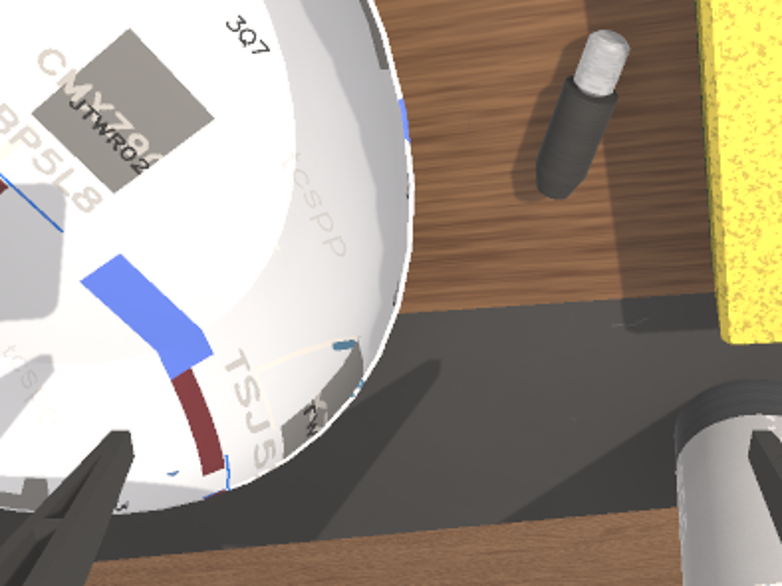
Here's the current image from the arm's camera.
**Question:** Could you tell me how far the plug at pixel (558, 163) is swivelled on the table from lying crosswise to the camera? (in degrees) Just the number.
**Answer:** 78

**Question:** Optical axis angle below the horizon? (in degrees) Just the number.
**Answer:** 50

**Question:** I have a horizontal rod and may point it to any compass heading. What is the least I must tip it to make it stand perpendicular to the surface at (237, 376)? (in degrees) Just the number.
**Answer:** 56

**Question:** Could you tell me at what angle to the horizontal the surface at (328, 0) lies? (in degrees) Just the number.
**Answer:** 37

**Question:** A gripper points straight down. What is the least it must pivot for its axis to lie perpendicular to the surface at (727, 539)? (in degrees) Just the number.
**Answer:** 90

